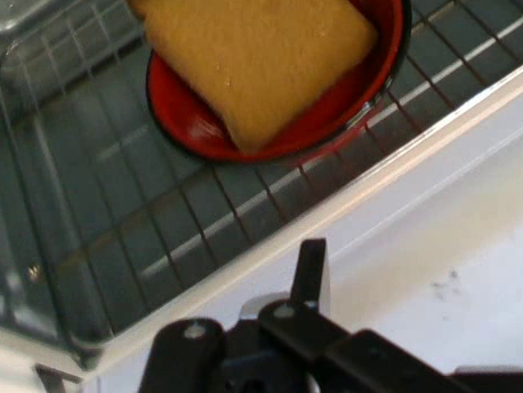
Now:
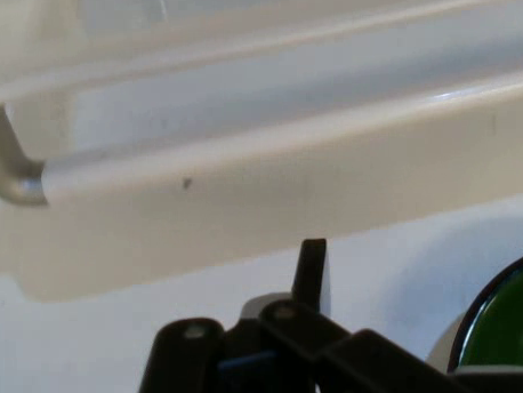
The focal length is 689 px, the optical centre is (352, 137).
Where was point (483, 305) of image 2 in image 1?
out of view
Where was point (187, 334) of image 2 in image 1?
on the gripper
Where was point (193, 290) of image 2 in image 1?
out of view
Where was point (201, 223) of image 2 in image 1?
out of view
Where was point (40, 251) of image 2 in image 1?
out of view
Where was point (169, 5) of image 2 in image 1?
out of view
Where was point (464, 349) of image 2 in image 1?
out of view
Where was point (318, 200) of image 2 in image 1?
out of view
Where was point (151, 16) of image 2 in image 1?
out of view
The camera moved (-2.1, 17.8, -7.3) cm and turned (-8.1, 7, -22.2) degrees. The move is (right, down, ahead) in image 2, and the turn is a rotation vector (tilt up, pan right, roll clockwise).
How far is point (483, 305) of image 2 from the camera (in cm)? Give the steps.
In image 1: out of view, so can't triangulate
Depth ≈ 30.9 cm
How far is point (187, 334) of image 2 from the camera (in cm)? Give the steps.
In image 1: it moves with the camera, so can't triangulate
Depth ≈ 11.9 cm
